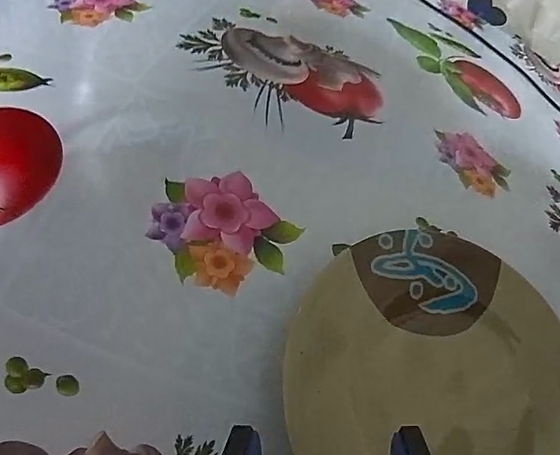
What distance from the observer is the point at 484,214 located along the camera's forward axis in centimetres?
25.3

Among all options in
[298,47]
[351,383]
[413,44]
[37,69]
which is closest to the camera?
[351,383]

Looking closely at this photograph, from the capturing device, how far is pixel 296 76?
0.27 meters

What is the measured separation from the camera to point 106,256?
16.7cm

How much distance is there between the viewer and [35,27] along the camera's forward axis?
0.753ft

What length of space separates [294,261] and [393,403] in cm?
6.7

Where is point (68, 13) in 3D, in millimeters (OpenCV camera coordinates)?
(-123, -129, 244)

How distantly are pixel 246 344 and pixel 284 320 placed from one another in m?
0.02

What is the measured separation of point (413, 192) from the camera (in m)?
0.24

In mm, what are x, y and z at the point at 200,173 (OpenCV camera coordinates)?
(-33, -23, 203)

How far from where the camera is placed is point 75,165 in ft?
0.61

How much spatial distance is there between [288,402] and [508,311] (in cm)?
11.6

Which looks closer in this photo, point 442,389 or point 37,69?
point 442,389

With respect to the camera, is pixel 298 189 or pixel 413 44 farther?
pixel 413 44

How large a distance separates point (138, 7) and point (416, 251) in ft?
0.70

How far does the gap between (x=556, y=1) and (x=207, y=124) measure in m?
0.40

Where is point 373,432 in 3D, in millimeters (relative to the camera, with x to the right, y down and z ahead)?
(31, 68, 150)

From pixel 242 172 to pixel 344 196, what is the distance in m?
0.05

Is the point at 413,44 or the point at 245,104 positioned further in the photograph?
the point at 413,44

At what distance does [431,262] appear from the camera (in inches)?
7.62

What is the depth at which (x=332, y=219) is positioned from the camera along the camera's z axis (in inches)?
8.30

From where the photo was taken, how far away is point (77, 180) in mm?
182

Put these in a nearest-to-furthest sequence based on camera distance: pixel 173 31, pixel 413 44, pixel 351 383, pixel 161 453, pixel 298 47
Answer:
1. pixel 161 453
2. pixel 351 383
3. pixel 173 31
4. pixel 298 47
5. pixel 413 44
